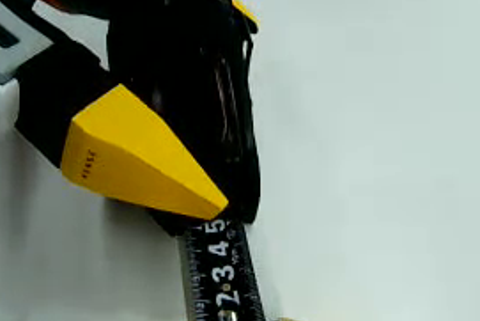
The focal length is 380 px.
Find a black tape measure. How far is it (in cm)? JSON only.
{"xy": [229, 316], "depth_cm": 10.8}
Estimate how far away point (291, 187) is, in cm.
16.3
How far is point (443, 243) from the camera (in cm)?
13.5
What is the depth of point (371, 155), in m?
0.17
